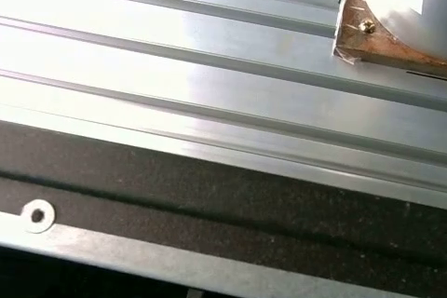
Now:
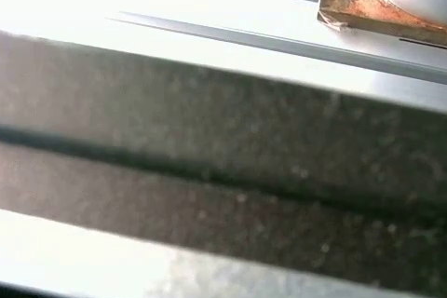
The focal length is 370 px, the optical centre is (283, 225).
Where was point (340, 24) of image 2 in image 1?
[354, 59]
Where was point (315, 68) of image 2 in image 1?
[332, 98]
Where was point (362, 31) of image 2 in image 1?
[374, 64]
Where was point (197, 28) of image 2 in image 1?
[227, 61]
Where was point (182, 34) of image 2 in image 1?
[213, 67]
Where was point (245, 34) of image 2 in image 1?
[269, 67]
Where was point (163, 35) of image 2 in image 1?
[196, 68]
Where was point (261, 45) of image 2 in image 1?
[284, 76]
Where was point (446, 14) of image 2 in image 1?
out of view
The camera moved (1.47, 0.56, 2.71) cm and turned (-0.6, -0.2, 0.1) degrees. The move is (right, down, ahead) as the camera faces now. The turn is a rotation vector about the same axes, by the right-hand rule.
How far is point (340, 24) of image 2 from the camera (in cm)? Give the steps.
Same point in image 1: (354, 59)
Lens distortion: small
Corrected for the turn = (354, 59) rotated by (0.6, 0.2, -0.1) degrees = (355, 54)
Shift in y = 54 - 24 = 30 px
Pixels from centre = 54 - 225 = -171 px
Depth = (focal length · move down - pixels from centre · move ahead) / shift = (370 · 0.56 - (-171) · 2.71) / 30 = (207.2 - (-463.41)) / 30 = 670.61 / 30 = 22.4 cm
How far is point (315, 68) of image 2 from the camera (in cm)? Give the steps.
Same point in image 1: (332, 98)
Lens distortion: small
Corrected for the turn = (332, 98) rotated by (0.6, 0.2, -0.1) degrees = (333, 94)
Shift in y = 94 - 68 = 26 px
Pixels from centre = 94 - 225 = -131 px
Depth = (focal length · move down - pixels from centre · move ahead) / shift = (370 · 0.56 - (-131) · 2.71) / 26 = (207.2 - (-355.01)) / 26 = 562.21 / 26 = 21.6 cm
